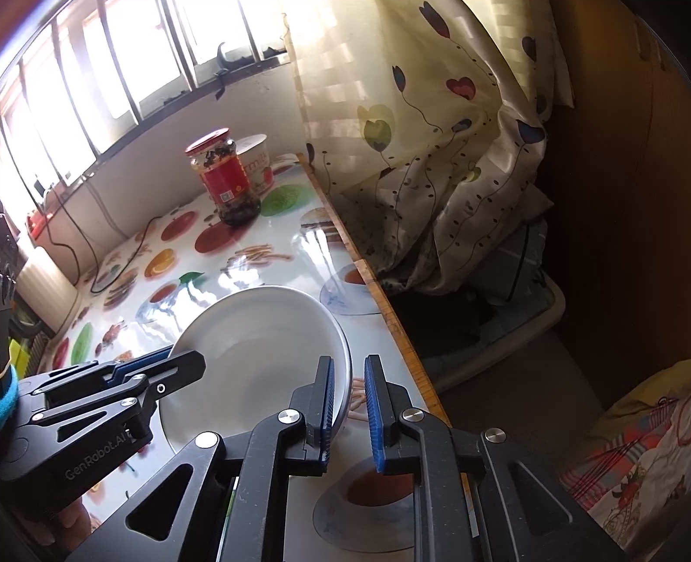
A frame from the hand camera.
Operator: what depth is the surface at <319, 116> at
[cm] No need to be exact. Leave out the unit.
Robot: 39
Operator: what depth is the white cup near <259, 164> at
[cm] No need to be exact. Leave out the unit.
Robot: 38
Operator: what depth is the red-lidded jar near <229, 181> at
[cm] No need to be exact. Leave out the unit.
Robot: 31
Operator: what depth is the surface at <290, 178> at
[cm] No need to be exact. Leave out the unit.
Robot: 43
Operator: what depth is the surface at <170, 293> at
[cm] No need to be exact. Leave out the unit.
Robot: 29
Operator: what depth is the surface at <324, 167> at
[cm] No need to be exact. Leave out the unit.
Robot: 45
